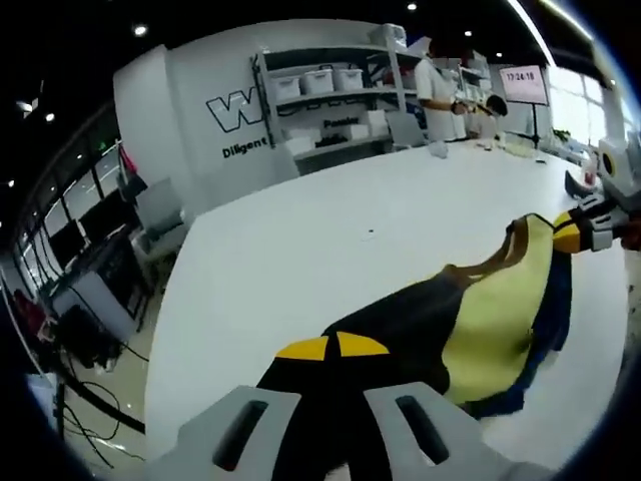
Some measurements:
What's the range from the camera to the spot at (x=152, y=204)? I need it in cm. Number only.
151.1
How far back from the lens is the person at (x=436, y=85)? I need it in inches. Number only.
41.9
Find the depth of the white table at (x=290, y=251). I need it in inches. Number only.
16.7
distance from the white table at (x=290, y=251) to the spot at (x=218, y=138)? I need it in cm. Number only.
227.0
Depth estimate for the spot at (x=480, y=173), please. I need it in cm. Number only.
61.1
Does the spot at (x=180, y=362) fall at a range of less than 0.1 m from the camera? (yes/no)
no
